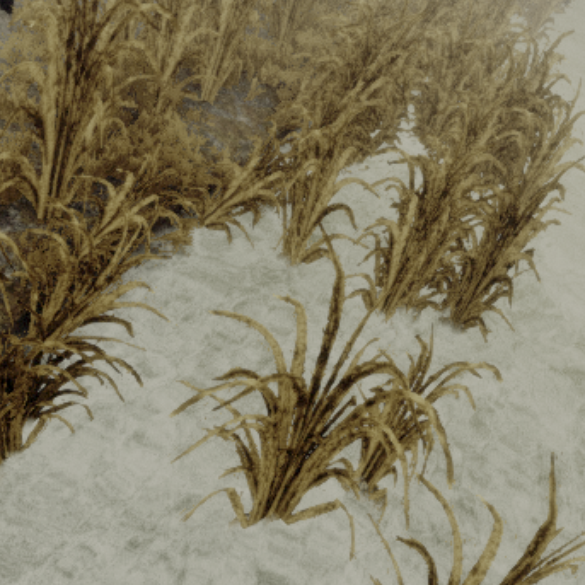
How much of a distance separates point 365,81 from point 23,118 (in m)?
2.99

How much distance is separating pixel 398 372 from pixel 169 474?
1975mm

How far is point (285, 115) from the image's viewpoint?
19.8 feet

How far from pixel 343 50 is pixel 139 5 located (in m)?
2.97

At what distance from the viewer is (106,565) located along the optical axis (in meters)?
3.10

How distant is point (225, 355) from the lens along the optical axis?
417 centimetres

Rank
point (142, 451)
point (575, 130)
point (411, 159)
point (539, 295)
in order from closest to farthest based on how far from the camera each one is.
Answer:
point (142, 451)
point (411, 159)
point (539, 295)
point (575, 130)

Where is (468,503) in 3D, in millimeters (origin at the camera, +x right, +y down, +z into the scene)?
(1205, 1403, 3714)

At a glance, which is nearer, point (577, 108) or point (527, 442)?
point (527, 442)

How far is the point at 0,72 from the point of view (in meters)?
5.34

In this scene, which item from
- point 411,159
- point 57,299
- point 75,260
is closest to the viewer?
point 75,260

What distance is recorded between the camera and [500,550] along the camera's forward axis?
3.53m

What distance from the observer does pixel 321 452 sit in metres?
2.59

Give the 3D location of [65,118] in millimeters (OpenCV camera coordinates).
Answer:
(-1371, -1094, 3490)

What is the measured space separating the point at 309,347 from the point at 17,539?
213 centimetres

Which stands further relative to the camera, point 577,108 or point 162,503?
point 577,108

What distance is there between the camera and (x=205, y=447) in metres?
3.64

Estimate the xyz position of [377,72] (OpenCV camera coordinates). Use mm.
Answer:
(864, -2201, 5164)

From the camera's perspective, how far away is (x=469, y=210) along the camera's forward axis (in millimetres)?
3803

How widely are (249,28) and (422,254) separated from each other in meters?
5.61

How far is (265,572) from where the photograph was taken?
3.20m

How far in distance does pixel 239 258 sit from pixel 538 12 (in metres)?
12.4

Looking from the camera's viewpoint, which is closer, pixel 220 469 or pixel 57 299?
pixel 57 299
